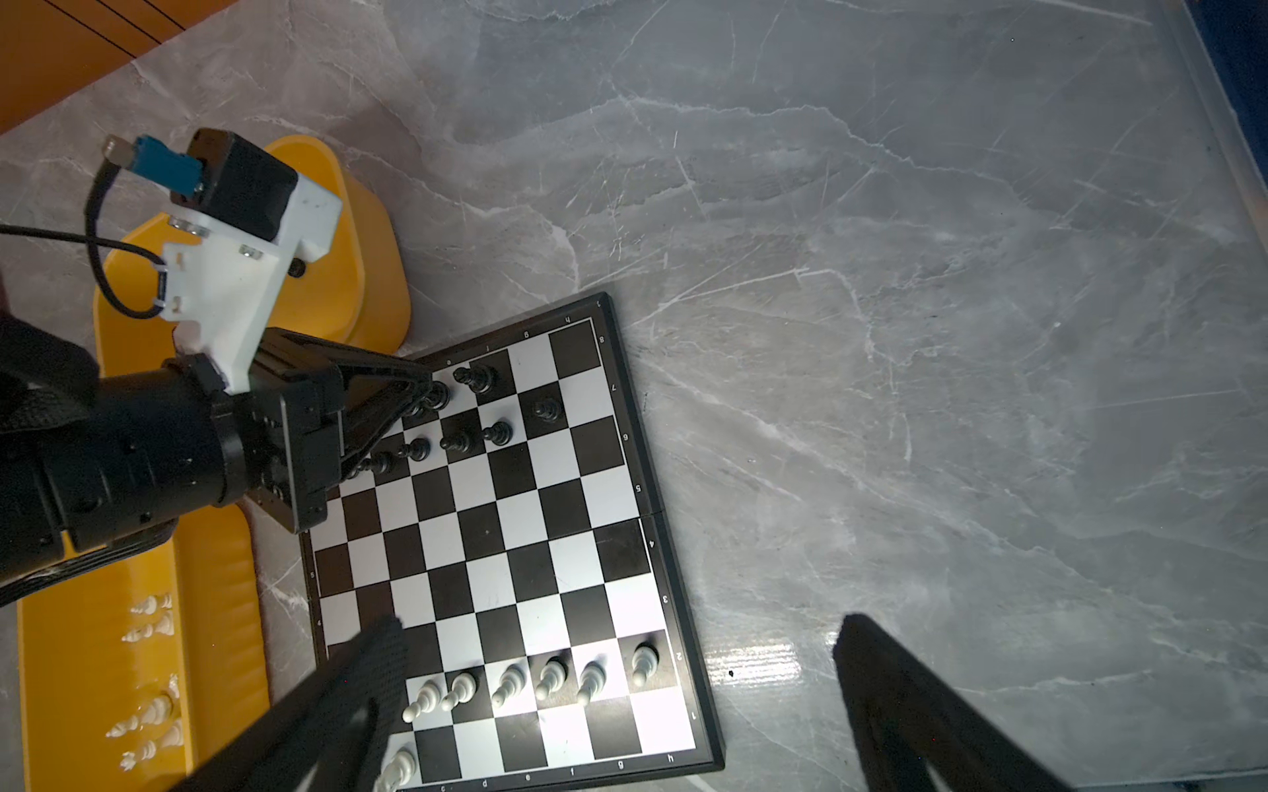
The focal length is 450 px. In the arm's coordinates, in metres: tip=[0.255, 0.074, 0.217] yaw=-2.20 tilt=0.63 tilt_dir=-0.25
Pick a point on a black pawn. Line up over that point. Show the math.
Black pawn: pixel (499, 433)
Where the gripper would land: (695, 499)
Error right in the image ≈ -0.127 m
Error up in the image ≈ 0.041 m
Image right, in the arm's axes = (cos(yaw), sin(yaw)) = (cos(-2.20), sin(-2.20)) = (-0.589, -0.808)
Image up, in the arm's axes = (-sin(yaw), cos(yaw)) = (0.808, -0.589)
Move = error right × image right + error up × image up = -0.127 × (-0.589, -0.808) + 0.041 × (0.808, -0.589) = (0.108, 0.078) m
New position = tip + move = (0.255, 0.074) + (0.108, 0.078) = (0.363, 0.152) m
Distance to move = √(0.108² + 0.078²) = 0.133 m
Already lined up (within 0.02 m)? 0.133 ≥ 0.02, so no
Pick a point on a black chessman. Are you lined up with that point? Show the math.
Black chessman: pixel (477, 377)
Where the gripper would land: (695, 499)
Error right in the image ≈ -0.145 m
Error up in the image ≈ 0.076 m
Image right, in the arm's axes = (cos(yaw), sin(yaw)) = (cos(-2.20), sin(-2.20)) = (-0.589, -0.808)
Image up, in the arm's axes = (-sin(yaw), cos(yaw)) = (0.808, -0.589)
Move = error right × image right + error up × image up = -0.145 × (-0.589, -0.808) + 0.076 × (0.808, -0.589) = (0.147, 0.072) m
New position = tip + move = (0.255, 0.074) + (0.147, 0.072) = (0.402, 0.146) m
Distance to move = √(0.147² + 0.072²) = 0.164 m
Lined up (within 0.02 m)? 0.164 ≥ 0.02, so no
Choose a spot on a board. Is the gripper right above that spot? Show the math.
Board: pixel (512, 548)
Where the gripper would land: (695, 499)
Error right in the image ≈ -0.122 m
Error up in the image ≈ -0.033 m
Image right, in the arm's axes = (cos(yaw), sin(yaw)) = (cos(-2.20), sin(-2.20)) = (-0.589, -0.808)
Image up, in the arm's axes = (-sin(yaw), cos(yaw)) = (0.808, -0.589)
Move = error right × image right + error up × image up = -0.122 × (-0.589, -0.808) + (-0.033) × (0.808, -0.589) = (0.045, 0.118) m
New position = tip + move = (0.255, 0.074) + (0.045, 0.118) = (0.300, 0.192) m
Distance to move = √(0.045² + 0.118²) = 0.126 m
Lined up (within 0.02 m)? 0.126 ≥ 0.02, so no
